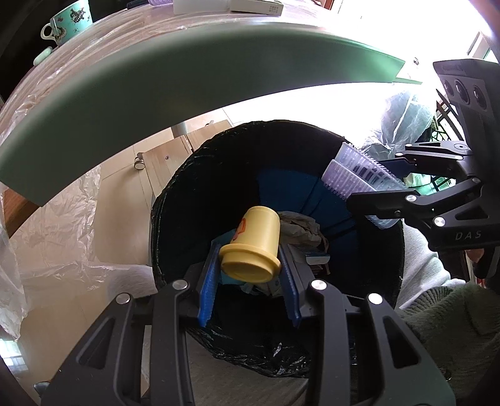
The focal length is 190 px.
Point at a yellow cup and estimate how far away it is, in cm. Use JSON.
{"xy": [249, 258], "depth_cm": 9.2}
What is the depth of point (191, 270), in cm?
9.0
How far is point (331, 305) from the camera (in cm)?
6.2
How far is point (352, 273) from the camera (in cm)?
20.3
